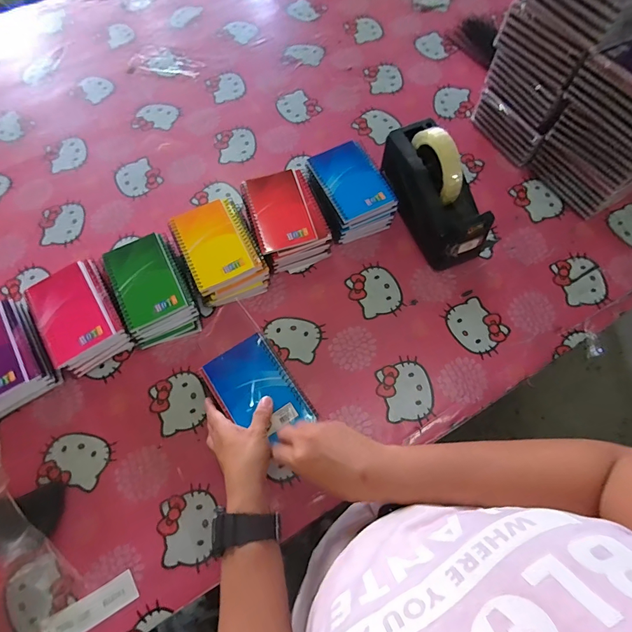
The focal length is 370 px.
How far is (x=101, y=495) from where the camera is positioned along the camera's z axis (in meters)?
0.461

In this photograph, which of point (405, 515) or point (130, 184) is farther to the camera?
point (130, 184)

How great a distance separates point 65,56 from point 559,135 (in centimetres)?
93.7

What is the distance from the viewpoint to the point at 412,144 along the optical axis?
551 mm

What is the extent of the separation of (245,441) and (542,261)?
20.07 inches

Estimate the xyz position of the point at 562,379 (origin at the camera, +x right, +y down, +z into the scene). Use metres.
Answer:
(0.916, 0.237, 1.386)

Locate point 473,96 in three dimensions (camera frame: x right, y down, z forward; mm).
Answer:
(291, -403, 705)

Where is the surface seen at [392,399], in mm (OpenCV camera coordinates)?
(103, 113, 500)

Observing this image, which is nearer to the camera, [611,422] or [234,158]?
[234,158]

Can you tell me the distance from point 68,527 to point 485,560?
47.5 cm

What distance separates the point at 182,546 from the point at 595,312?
2.079ft

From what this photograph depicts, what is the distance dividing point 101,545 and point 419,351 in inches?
18.47

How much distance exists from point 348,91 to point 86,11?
0.625 metres

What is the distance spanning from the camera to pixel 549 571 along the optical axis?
190 millimetres

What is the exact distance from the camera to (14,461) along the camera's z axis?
45.8 cm

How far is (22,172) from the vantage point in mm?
663

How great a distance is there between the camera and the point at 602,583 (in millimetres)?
178

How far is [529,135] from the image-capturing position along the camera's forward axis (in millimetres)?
611

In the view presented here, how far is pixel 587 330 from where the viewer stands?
0.530 meters

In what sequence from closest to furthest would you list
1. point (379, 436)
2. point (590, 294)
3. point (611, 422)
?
point (379, 436), point (590, 294), point (611, 422)

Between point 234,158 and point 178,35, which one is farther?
point 178,35

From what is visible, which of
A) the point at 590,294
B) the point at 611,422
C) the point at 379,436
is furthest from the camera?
the point at 611,422

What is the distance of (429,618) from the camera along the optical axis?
19.8cm
